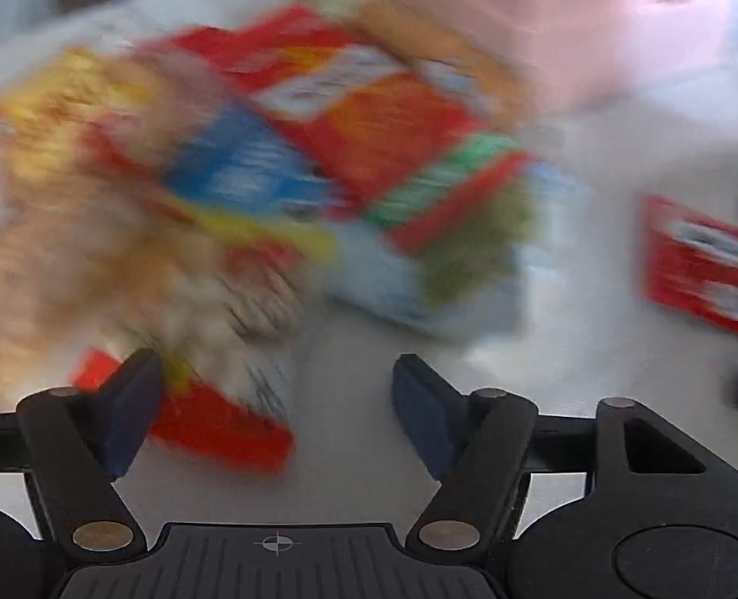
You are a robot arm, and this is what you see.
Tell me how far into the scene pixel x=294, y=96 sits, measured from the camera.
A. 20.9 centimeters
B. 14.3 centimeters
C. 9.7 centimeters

A

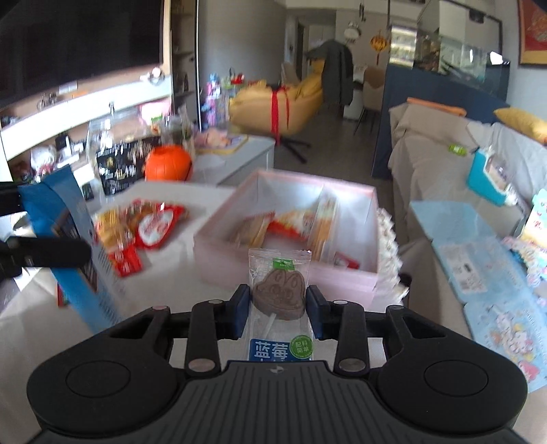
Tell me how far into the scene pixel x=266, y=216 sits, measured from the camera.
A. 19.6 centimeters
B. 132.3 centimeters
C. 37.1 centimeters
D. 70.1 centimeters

C

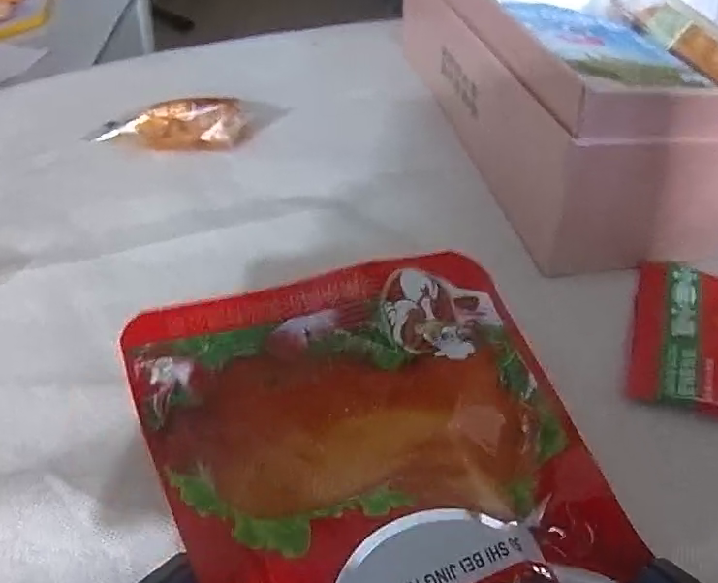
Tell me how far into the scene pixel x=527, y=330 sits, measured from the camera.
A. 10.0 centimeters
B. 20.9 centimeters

B

